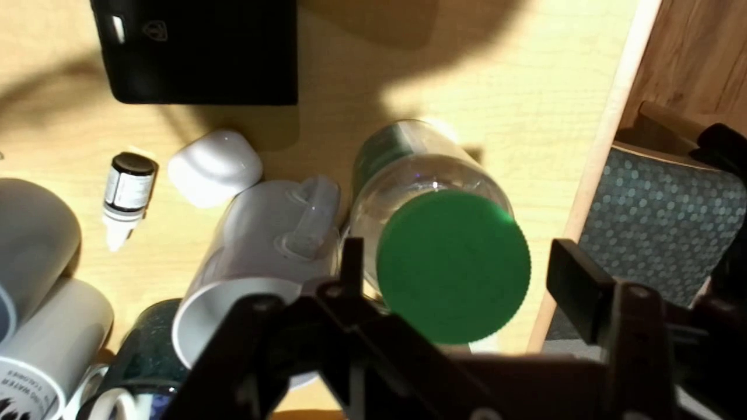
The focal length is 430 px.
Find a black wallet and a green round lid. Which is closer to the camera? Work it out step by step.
Black wallet: at (193, 51), depth ≈ 24.4 cm
Green round lid: at (452, 252), depth ≈ 15.3 cm
Compare the depths: 15.3 < 24.4
Closer to the camera: green round lid
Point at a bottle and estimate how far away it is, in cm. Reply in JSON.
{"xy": [133, 168], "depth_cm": 28.1}
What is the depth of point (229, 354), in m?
0.094
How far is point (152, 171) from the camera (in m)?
0.289
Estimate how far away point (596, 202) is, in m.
0.725
